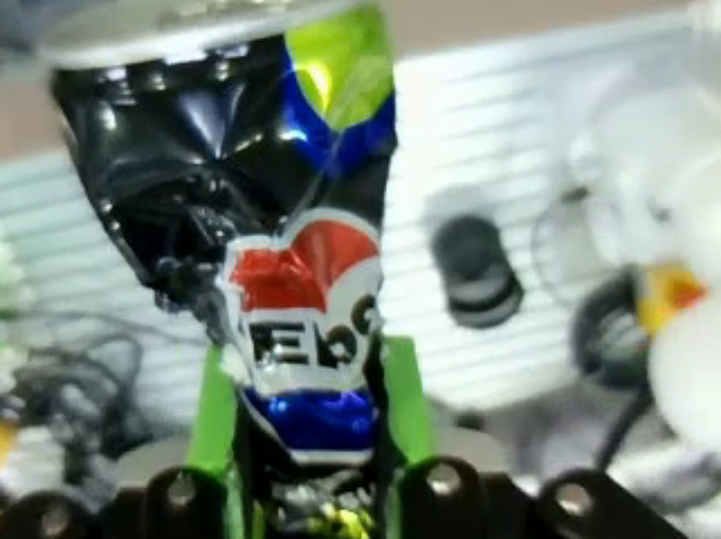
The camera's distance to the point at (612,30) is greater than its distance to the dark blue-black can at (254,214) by 0.667 metres.
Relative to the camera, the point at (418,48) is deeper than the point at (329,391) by 0.496 metres.
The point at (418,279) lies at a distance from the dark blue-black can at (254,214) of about 0.814 metres.
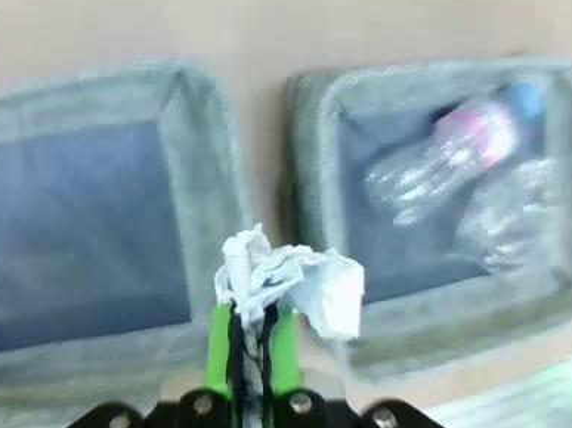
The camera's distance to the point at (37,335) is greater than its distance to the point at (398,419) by 0.271 metres.
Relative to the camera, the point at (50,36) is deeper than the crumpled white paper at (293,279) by 0.212 metres.
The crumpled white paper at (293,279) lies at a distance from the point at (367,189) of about 0.296 metres.
